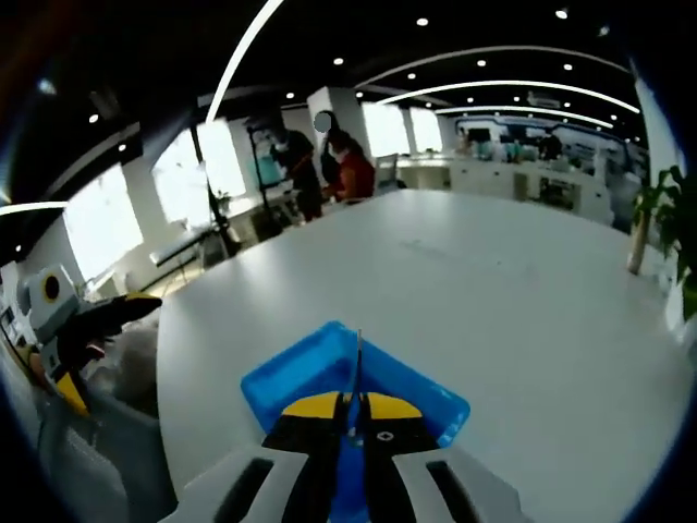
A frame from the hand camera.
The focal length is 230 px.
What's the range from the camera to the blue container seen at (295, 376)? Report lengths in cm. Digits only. 22.7
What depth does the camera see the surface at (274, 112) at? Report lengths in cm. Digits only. 136.7
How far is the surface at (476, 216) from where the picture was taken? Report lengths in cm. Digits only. 61.9
